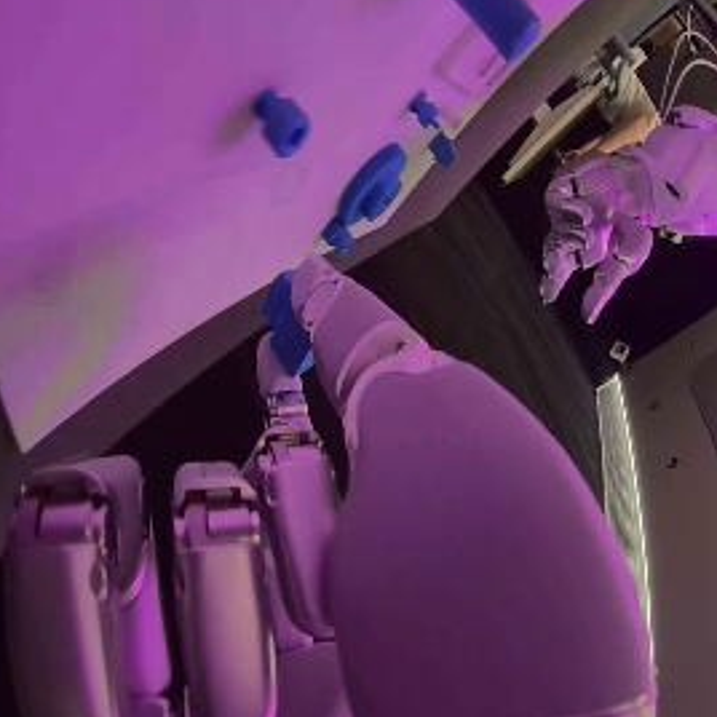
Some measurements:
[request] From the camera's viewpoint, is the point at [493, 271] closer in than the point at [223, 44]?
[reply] No
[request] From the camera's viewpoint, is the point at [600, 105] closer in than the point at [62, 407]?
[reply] No
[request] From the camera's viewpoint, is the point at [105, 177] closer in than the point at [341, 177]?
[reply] Yes
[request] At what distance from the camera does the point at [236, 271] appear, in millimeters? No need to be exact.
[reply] 210
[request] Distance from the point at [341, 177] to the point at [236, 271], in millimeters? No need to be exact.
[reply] 82
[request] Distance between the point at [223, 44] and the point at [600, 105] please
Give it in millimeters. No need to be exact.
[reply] 1921
